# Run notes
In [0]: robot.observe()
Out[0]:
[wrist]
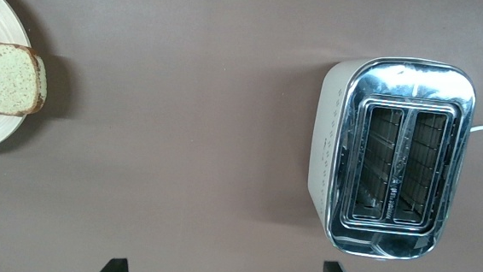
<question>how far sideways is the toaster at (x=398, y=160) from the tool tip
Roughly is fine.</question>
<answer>right 19 centimeters</answer>
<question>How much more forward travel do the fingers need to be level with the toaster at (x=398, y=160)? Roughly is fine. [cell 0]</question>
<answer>24 centimeters</answer>
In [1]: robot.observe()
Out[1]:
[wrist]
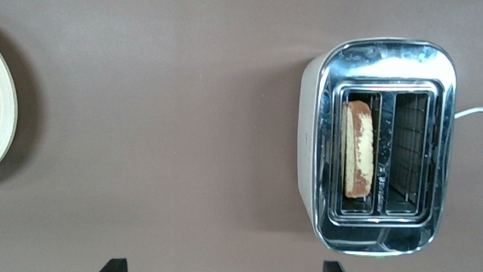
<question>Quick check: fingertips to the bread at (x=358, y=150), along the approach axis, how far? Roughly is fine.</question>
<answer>21 centimeters</answer>
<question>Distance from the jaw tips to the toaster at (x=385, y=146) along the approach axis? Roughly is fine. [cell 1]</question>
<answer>22 centimeters</answer>
